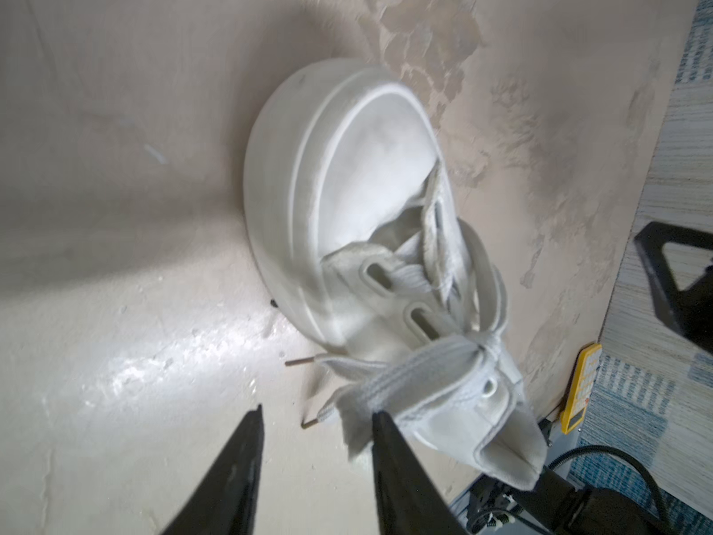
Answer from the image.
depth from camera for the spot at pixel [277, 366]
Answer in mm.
169 millimeters.

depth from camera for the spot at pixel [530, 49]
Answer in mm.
239 millimeters.

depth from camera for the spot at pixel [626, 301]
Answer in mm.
594 millimeters.

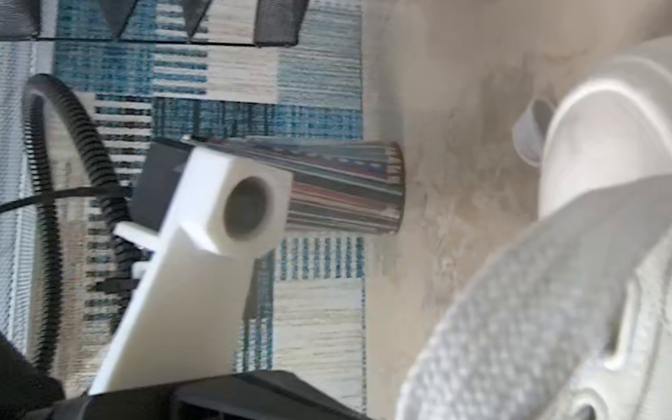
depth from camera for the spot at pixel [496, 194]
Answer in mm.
317 millimeters.

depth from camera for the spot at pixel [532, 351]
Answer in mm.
72 millimeters.

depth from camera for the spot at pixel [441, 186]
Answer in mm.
413 millimeters.

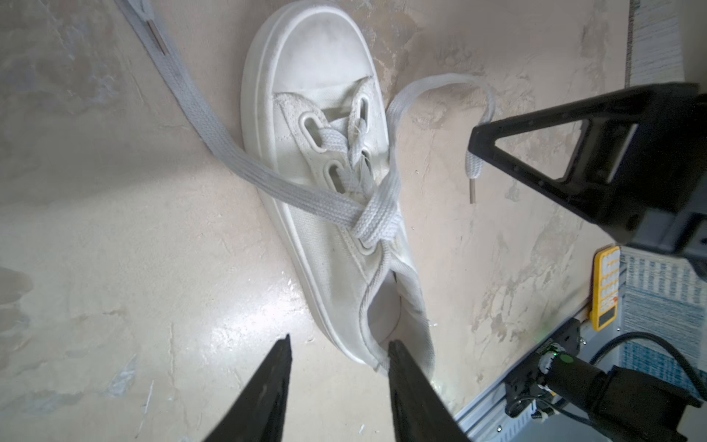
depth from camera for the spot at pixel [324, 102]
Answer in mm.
151 millimeters.

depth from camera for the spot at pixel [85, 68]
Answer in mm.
140 millimeters.

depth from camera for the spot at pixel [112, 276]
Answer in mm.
157 millimeters.

